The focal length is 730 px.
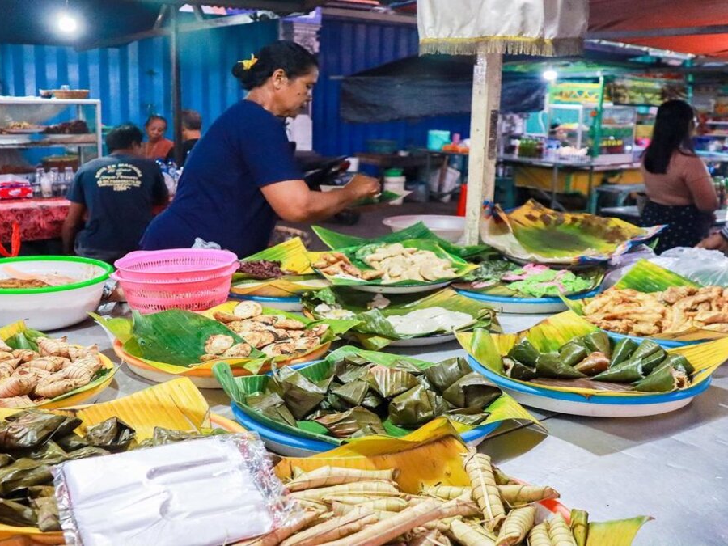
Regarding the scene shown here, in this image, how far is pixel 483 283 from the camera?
2859 millimetres

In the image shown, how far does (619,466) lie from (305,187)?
5.69 ft

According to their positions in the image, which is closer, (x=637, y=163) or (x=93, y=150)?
(x=93, y=150)

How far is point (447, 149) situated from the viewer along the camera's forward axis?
1110 centimetres

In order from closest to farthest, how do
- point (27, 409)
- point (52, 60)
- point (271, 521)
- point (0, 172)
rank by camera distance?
point (271, 521), point (27, 409), point (0, 172), point (52, 60)

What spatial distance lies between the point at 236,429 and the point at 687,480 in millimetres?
912

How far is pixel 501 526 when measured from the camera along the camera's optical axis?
45.6 inches

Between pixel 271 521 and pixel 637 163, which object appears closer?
pixel 271 521

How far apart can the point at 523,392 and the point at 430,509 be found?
75 centimetres

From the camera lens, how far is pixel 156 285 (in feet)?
7.23

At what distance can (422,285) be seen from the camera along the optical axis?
8.79 feet

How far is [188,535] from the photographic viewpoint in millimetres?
1018

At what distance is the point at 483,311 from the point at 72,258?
4.82 ft

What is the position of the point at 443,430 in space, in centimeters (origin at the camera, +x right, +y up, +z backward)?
(15, -29, -134)

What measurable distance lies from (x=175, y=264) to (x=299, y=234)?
2.95m

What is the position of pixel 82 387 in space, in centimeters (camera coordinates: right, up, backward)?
(-64, -26, -162)

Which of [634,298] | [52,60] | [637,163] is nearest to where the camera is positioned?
[634,298]

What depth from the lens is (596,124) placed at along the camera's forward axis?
32.5 ft

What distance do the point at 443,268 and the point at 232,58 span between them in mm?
7948

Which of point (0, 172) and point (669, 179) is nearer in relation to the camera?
point (669, 179)

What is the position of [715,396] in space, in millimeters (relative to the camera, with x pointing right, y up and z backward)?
(930, -328, -1987)

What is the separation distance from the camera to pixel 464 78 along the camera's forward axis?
32.4 feet

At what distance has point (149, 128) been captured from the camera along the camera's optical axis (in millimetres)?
8033
